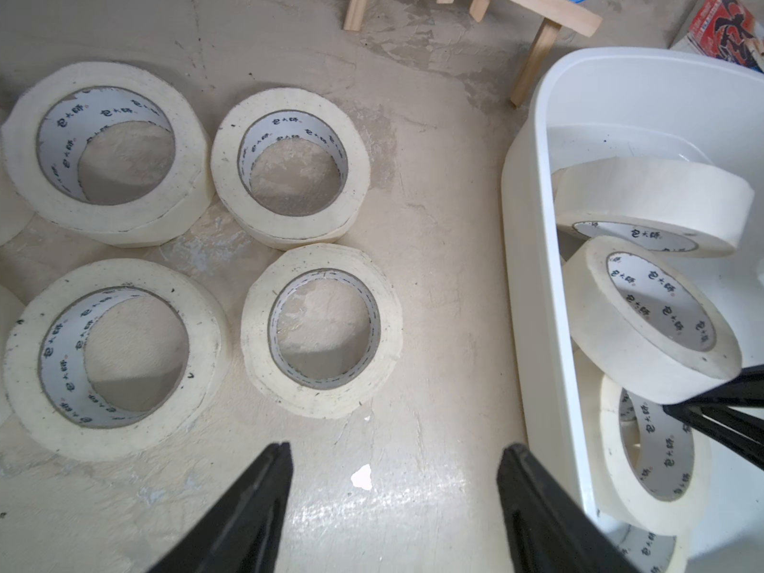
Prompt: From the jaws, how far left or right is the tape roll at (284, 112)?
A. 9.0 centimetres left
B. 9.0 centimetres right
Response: A

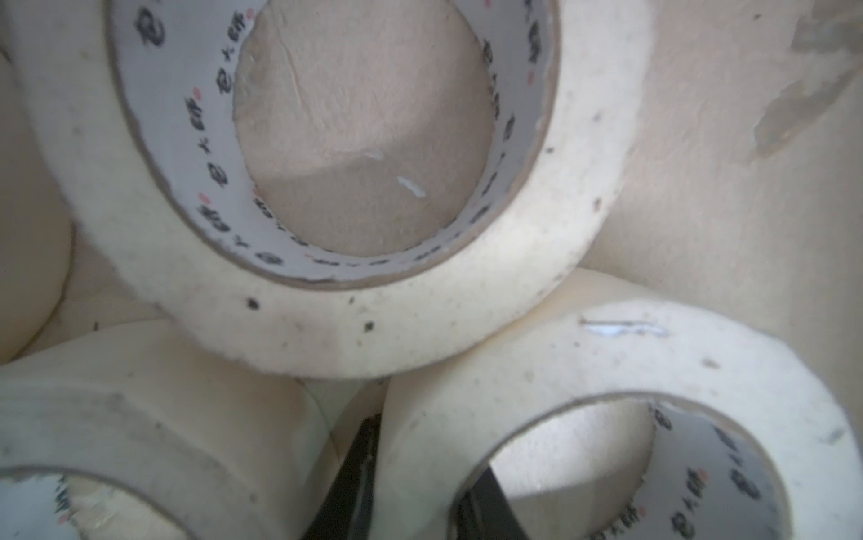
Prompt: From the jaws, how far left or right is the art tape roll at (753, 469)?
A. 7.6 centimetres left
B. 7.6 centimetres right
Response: B

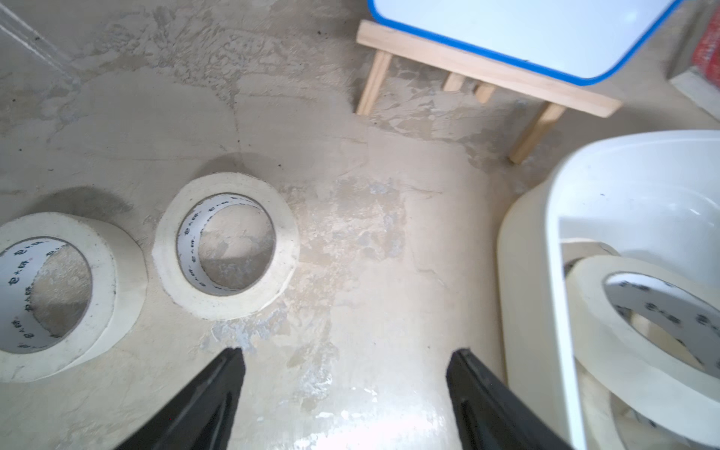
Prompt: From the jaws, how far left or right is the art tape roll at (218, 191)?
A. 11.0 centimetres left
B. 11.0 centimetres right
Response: A

